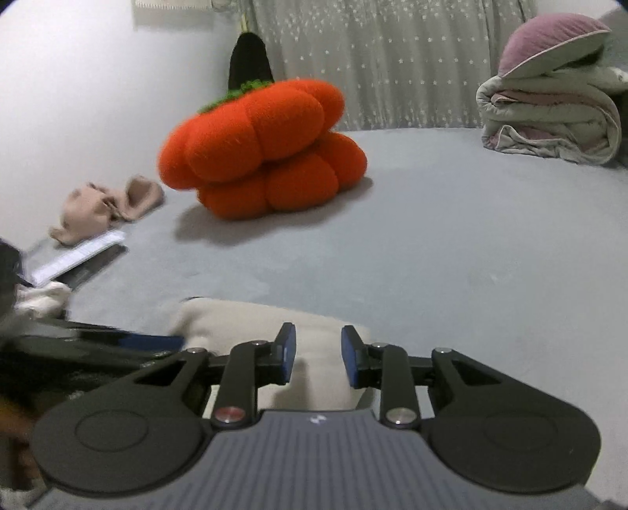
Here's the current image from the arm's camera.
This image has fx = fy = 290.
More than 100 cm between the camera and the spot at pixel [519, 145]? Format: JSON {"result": false}
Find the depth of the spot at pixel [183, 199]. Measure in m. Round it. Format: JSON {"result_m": 0.76}
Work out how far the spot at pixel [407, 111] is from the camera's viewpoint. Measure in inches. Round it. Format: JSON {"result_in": 80}
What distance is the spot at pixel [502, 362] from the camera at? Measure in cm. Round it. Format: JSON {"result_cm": 18}
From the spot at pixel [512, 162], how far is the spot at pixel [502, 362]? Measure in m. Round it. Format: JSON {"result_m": 0.64}
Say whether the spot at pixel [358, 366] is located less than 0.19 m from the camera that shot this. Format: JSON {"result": true}
